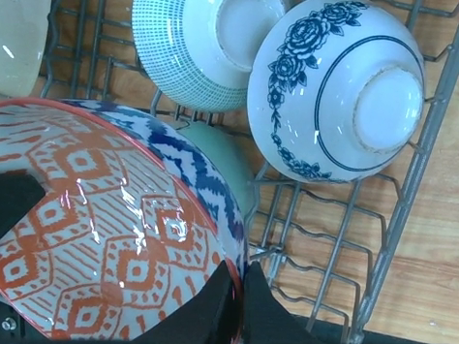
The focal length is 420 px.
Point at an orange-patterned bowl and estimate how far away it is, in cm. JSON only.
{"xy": [111, 253], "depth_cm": 18.6}
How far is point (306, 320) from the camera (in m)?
0.356
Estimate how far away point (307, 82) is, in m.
0.218
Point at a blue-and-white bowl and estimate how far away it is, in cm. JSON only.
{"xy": [337, 77], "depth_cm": 21.5}
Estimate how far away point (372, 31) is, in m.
0.218
